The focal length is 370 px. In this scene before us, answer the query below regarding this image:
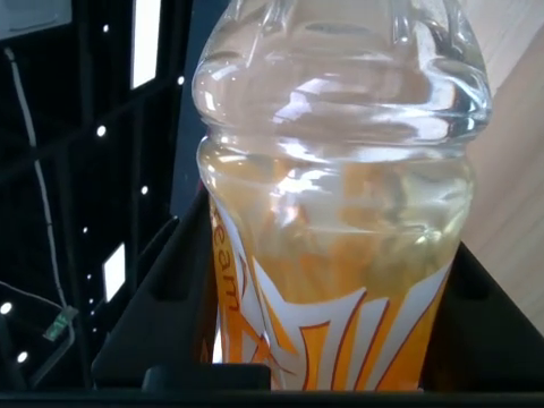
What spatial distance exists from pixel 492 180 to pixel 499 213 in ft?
0.155

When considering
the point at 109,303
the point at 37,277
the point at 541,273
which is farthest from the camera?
the point at 109,303

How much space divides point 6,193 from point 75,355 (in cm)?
191.8

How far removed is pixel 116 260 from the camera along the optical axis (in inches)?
152.57

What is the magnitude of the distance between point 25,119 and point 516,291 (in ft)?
10.425

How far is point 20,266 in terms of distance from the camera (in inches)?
118.50

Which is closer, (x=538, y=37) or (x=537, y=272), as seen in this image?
(x=537, y=272)

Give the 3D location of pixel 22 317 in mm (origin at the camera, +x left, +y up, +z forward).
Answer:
(2103, -960, 3148)

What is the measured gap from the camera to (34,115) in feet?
8.923

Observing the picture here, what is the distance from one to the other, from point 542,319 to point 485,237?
108mm

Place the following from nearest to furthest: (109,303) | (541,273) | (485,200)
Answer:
(541,273) < (485,200) < (109,303)

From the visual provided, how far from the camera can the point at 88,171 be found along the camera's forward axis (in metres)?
3.261

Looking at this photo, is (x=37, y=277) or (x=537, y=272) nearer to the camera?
(x=537, y=272)

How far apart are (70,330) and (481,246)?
4.142 meters

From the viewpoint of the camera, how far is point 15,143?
268.7 cm

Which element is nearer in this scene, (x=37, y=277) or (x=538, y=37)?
(x=538, y=37)

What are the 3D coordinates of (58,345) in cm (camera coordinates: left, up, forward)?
(203.3, -134.5, 355.4)

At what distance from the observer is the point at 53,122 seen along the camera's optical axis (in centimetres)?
285.3

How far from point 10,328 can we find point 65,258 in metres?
0.667

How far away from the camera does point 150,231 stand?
13.702ft

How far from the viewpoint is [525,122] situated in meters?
0.315

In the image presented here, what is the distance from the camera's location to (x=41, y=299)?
3.260 metres

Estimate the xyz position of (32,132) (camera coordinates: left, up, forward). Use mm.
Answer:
(1758, 528, 2742)
